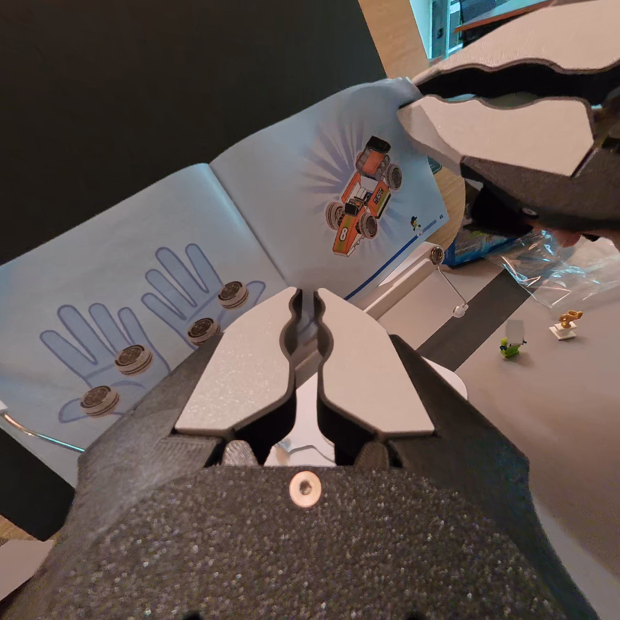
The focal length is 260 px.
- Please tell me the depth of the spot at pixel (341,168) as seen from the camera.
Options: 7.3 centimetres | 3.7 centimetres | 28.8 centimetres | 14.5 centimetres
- 14.5 centimetres
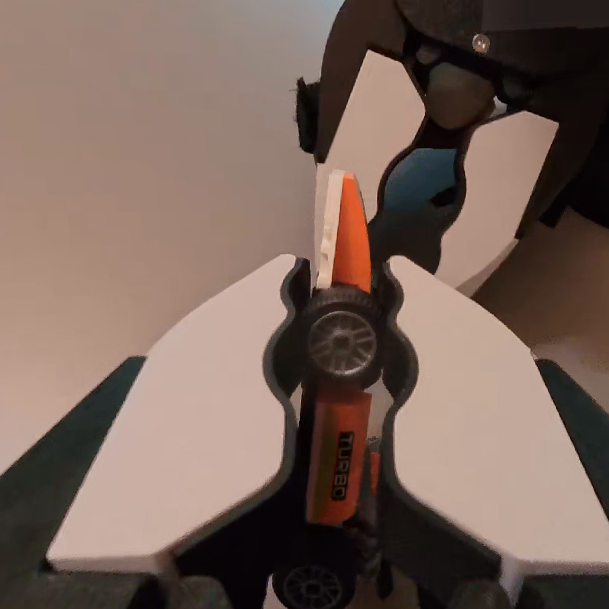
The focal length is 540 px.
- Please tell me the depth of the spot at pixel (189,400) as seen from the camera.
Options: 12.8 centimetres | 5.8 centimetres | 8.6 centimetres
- 8.6 centimetres
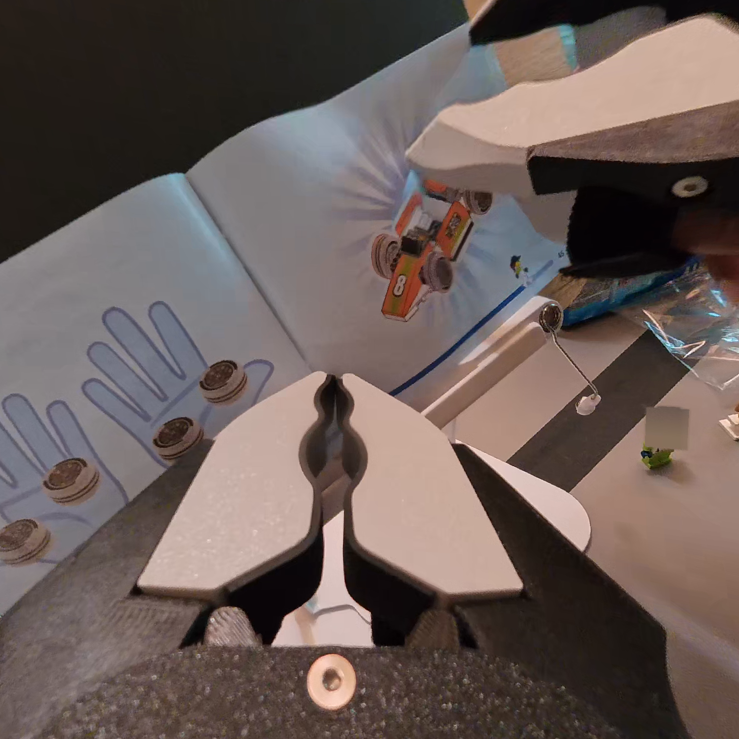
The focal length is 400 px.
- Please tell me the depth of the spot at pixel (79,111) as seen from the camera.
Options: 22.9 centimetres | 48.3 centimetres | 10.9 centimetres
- 10.9 centimetres
